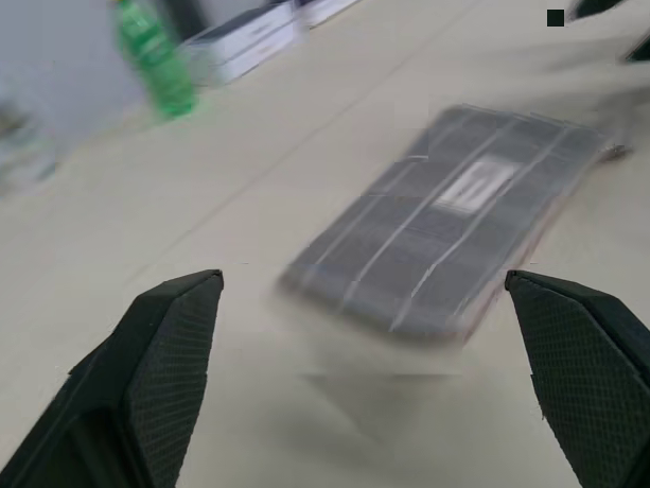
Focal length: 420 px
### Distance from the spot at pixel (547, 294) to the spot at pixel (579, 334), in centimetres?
1.3

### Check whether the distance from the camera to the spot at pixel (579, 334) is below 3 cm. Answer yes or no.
no

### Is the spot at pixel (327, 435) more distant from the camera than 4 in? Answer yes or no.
yes

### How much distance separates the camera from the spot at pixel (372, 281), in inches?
8.7

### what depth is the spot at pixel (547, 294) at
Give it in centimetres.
8.5

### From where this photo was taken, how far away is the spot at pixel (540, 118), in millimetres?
293

